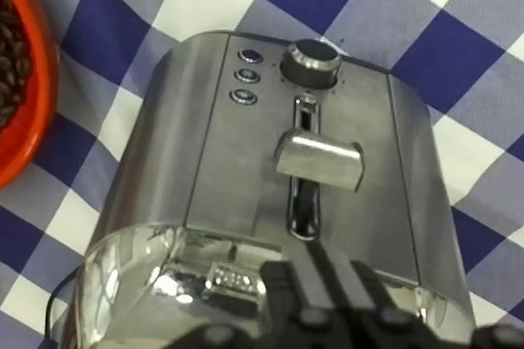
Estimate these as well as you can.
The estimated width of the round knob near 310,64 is 2.5 centimeters.
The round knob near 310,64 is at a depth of 30.2 centimeters.
